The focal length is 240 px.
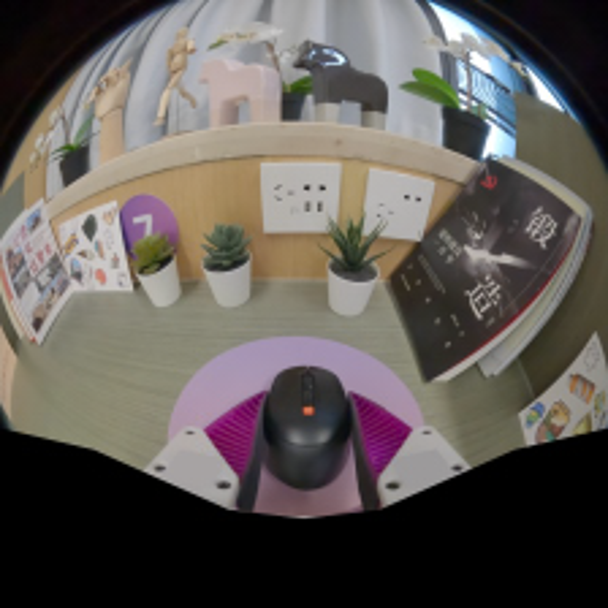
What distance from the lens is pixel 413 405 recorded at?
0.192 metres

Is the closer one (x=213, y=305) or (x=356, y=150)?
(x=356, y=150)

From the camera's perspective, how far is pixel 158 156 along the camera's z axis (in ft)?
0.676

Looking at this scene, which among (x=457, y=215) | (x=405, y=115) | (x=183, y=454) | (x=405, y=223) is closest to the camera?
(x=183, y=454)

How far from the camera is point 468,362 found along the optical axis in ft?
0.613

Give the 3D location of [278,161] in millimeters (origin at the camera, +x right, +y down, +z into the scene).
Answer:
(-29, -157, 229)

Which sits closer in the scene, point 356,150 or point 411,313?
point 356,150

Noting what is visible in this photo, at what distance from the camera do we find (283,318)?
11.12 inches

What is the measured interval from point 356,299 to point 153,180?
0.301 m

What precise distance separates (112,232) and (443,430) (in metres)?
0.492

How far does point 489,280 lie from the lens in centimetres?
17.6

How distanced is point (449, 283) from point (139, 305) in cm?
40.9

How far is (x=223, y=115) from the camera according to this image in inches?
9.92

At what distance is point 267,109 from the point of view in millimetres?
229

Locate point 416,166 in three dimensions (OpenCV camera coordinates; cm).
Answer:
(13.4, -16.3, 22.6)

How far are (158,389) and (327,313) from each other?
0.703 feet

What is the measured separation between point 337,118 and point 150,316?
37.6 cm

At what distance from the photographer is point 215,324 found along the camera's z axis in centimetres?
27.1

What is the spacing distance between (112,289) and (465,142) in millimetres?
607

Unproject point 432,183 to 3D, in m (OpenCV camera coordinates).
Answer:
(0.160, -0.149, 0.236)

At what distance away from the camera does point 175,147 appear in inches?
8.00

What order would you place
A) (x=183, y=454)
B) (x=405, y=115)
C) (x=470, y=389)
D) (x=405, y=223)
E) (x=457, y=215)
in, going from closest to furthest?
1. (x=183, y=454)
2. (x=470, y=389)
3. (x=457, y=215)
4. (x=405, y=223)
5. (x=405, y=115)

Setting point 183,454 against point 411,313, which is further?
point 411,313
